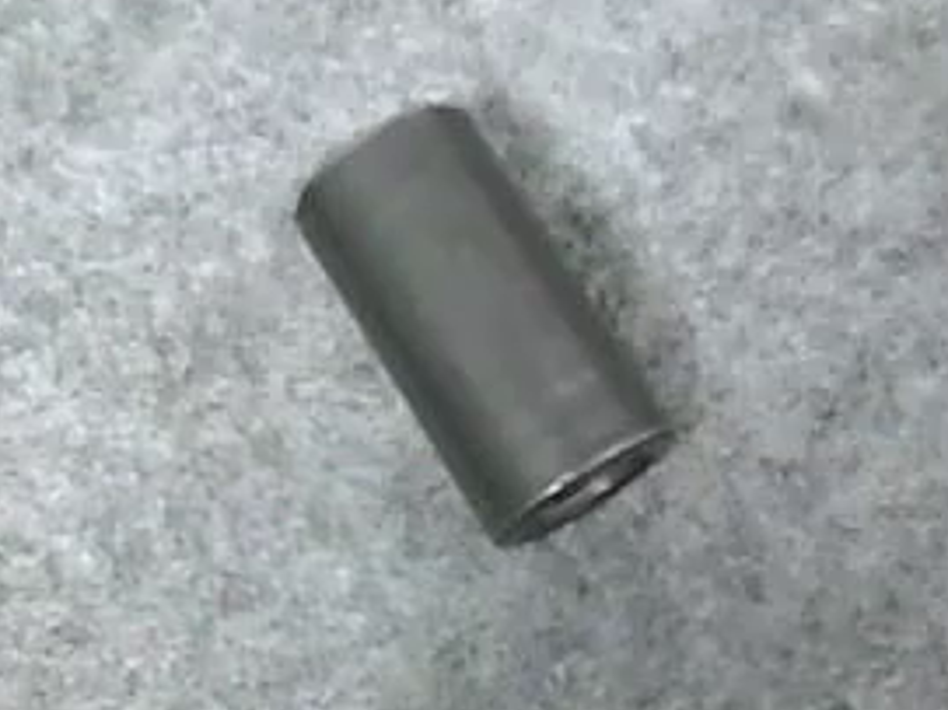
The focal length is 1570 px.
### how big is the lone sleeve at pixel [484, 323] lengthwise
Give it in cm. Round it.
4

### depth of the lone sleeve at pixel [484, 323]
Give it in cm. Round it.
13

